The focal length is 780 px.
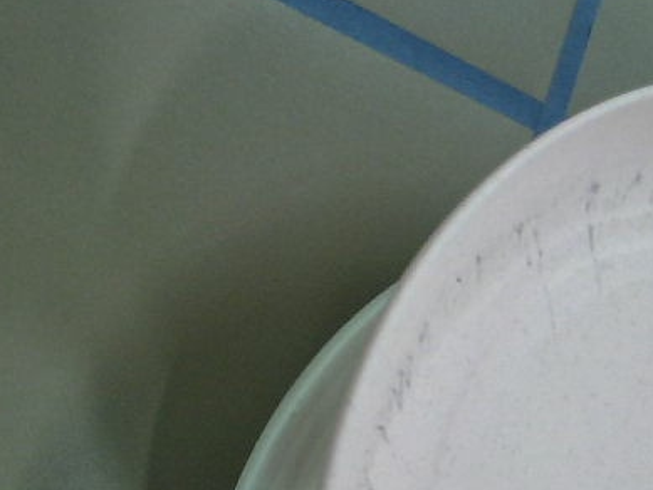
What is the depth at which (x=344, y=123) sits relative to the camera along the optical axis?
224 mm

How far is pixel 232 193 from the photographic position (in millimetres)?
211

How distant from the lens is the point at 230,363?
21.6cm

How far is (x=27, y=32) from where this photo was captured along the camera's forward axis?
0.597 feet

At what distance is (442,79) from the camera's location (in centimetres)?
23.8

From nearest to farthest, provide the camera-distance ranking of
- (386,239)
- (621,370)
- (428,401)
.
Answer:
(428,401) → (621,370) → (386,239)

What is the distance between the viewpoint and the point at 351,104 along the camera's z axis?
8.84 inches

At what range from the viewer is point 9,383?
190mm

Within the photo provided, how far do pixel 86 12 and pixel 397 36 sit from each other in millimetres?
90

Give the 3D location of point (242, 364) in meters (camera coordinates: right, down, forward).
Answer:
(-0.023, 0.033, 0.218)

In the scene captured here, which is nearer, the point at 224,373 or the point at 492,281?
the point at 492,281

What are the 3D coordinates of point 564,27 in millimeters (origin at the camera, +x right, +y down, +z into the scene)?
(77, -71, 257)

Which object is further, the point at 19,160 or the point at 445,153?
the point at 445,153

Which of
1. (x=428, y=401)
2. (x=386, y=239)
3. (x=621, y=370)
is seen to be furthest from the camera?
(x=386, y=239)

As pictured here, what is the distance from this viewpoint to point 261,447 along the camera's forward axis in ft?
0.679

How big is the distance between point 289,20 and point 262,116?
28 millimetres

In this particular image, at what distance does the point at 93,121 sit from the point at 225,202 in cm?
4.2

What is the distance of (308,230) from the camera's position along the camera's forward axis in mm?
223

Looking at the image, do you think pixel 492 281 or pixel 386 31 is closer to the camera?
pixel 492 281

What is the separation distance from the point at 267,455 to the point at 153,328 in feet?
0.145

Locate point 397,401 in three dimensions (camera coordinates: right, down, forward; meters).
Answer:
(0.015, 0.035, 0.177)

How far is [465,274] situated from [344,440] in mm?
49
